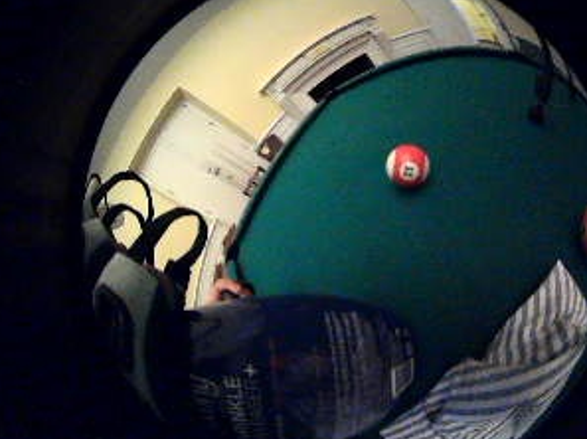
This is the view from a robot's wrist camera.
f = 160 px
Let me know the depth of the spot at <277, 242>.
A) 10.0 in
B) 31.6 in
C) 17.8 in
C
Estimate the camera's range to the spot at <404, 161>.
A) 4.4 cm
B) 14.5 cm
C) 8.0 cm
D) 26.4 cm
B
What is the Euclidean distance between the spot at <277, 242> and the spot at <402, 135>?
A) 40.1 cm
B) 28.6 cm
A
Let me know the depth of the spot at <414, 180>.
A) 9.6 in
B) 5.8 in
B
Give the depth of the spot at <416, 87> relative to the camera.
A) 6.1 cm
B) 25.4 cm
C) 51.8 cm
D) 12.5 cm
B
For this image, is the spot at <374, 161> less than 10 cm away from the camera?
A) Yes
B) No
B
